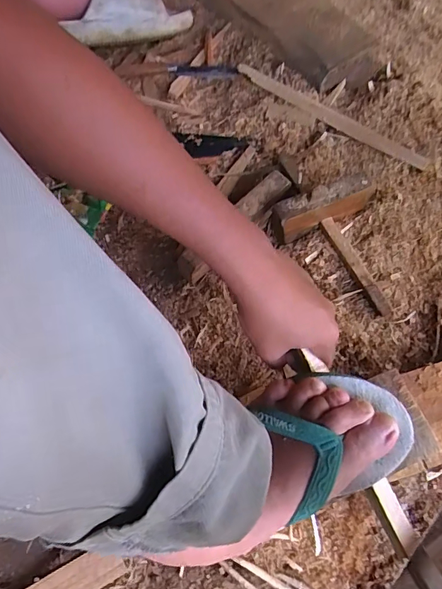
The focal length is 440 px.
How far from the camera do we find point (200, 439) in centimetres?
23.0

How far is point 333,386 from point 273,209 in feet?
0.89

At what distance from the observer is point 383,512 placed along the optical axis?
34.3 centimetres

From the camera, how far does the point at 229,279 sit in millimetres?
338

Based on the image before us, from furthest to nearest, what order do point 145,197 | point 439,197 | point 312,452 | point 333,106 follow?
point 333,106 > point 439,197 > point 312,452 > point 145,197

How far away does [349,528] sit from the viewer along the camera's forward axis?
17.77 inches

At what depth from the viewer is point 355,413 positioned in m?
0.34

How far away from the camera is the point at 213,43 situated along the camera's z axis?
2.516ft

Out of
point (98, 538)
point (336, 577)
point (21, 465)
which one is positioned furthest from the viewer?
point (336, 577)

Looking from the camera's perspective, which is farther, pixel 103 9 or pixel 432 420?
pixel 103 9

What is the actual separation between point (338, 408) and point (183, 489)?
0.16m

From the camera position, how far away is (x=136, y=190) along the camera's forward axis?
0.952 ft

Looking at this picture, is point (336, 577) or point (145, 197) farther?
point (336, 577)

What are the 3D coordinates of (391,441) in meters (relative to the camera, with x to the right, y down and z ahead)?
(0.130, 0.112, 0.330)

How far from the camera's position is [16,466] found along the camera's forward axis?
6.21 inches

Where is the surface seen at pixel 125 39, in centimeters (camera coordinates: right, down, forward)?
(-16.4, -43.5, 75.8)

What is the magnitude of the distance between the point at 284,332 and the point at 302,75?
503 millimetres

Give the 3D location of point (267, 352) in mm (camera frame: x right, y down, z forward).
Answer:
(40, 51, 377)

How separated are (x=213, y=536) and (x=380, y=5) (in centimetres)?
91.8

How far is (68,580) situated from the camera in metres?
0.45

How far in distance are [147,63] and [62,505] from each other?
2.455 ft

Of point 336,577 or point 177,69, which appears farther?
point 177,69

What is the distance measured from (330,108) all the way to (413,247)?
0.26 metres
